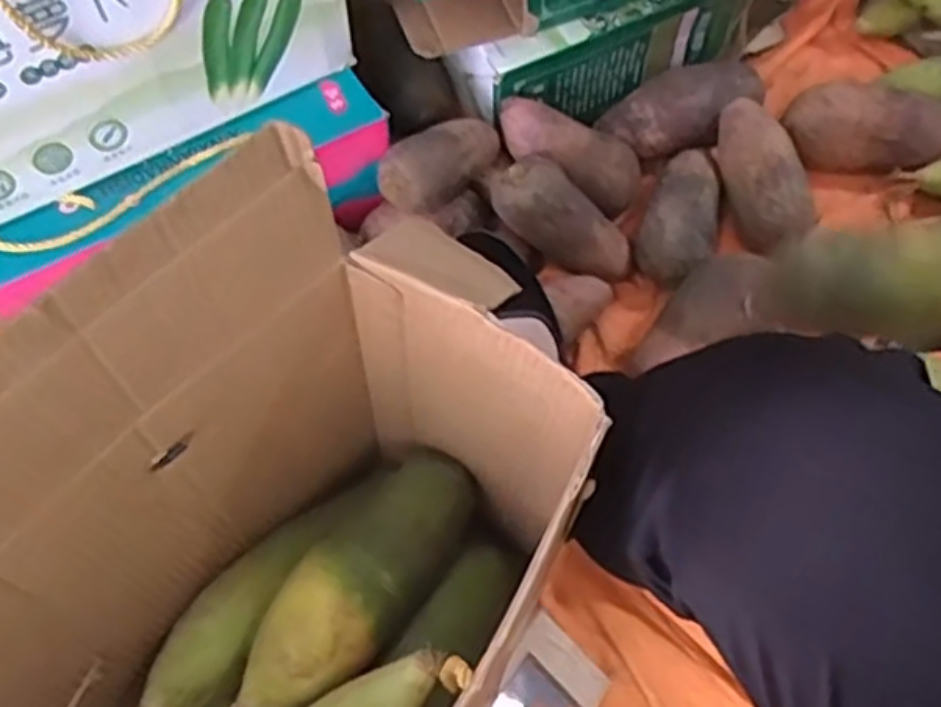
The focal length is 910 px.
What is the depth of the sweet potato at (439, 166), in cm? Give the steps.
Endpoints: (381, 193), (498, 135)
Real size ≈ 11.0 cm
Size in the image = sqrt((498 - 381)^2 + (193 - 135)^2) = 131 px
Distance = focal length * real size / size in the image = 910 * 11.0 / 131 = 76.4 cm
